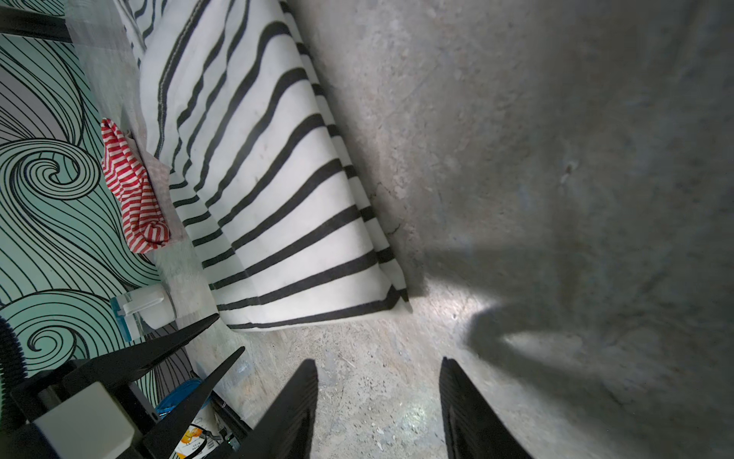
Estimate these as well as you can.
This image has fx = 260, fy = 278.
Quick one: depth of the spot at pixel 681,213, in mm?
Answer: 56 mm
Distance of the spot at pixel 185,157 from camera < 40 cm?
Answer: yes
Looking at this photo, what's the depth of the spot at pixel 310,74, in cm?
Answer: 10.3 cm
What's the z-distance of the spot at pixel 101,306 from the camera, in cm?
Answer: 53.1 cm
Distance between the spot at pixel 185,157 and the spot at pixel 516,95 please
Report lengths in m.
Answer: 0.211 m
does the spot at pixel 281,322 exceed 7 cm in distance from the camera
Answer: yes
